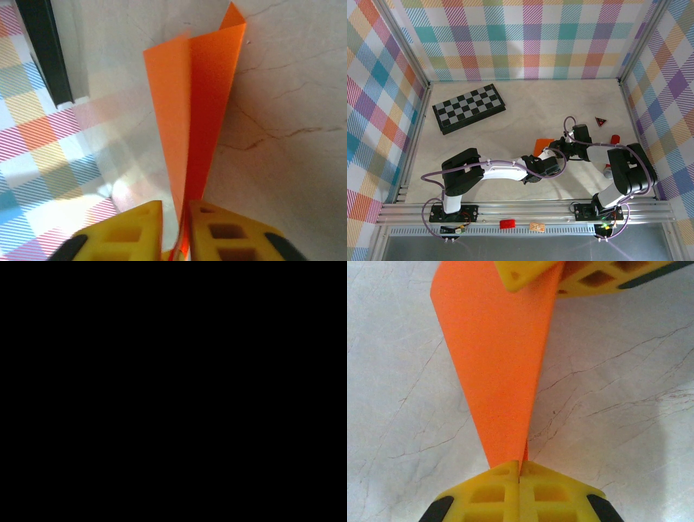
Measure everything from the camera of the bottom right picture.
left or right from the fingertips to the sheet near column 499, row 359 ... left
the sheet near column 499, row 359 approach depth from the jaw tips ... 4.7cm
